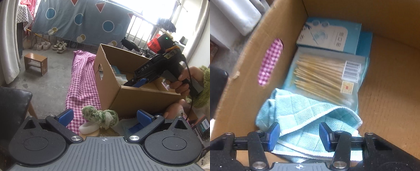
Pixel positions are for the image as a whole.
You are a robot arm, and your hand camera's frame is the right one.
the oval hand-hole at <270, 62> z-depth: 19.7 centimetres
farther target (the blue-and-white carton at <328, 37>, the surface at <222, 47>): the surface at <222, 47>
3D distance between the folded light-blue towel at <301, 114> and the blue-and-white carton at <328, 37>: 13.8 centimetres
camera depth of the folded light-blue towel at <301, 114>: 17.6 centimetres
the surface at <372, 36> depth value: 23.0 centimetres
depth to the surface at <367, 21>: 21.6 centimetres
